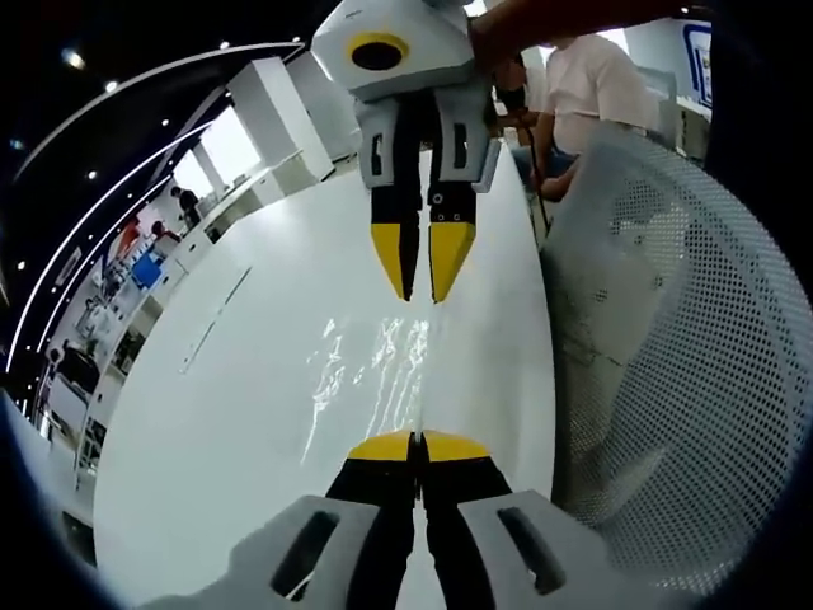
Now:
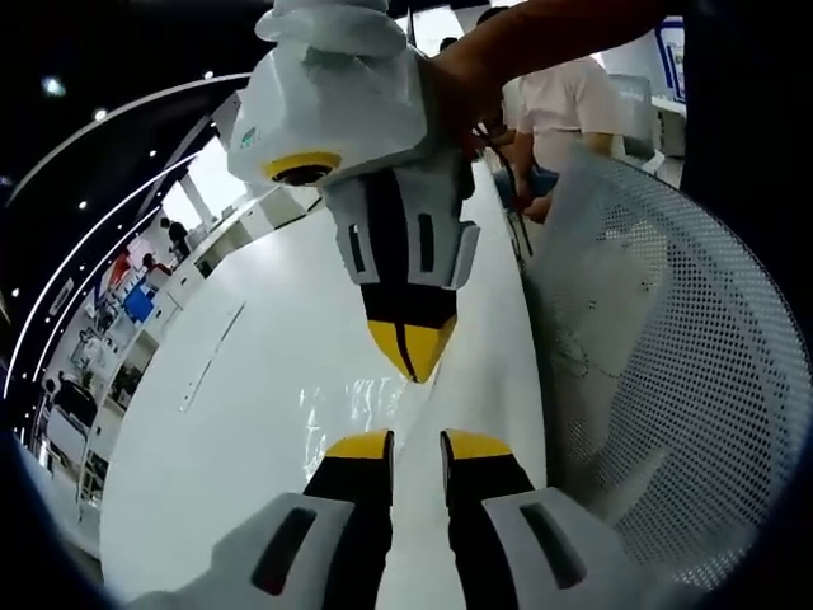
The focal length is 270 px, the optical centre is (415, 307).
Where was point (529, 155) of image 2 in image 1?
[549, 136]
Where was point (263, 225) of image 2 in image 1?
[275, 192]
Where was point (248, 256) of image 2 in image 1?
[258, 220]
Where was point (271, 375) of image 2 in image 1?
[273, 335]
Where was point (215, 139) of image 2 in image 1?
[229, 108]
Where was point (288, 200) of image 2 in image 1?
[302, 169]
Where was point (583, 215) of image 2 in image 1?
[605, 188]
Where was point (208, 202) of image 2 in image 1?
[221, 171]
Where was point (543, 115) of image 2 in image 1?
[565, 97]
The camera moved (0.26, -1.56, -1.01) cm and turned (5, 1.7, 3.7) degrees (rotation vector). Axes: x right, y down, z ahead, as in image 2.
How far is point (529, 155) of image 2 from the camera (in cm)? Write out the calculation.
In image 1: (549, 136)
Lens distortion: too large to triangulate
Estimated depth ≈ 87.9 cm
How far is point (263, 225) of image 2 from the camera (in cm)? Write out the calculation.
In image 1: (275, 192)
Lens distortion: too large to triangulate
Estimated depth ≈ 295.3 cm
